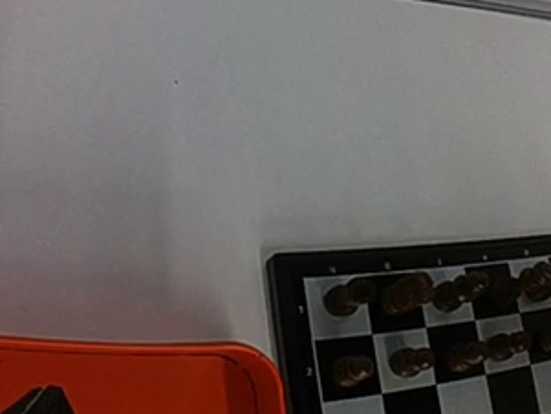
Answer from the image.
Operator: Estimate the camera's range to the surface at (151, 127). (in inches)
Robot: Around 13.5in.
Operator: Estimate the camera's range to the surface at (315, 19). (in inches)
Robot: Around 15.7in.
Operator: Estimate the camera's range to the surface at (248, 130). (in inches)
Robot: Around 14.1in.
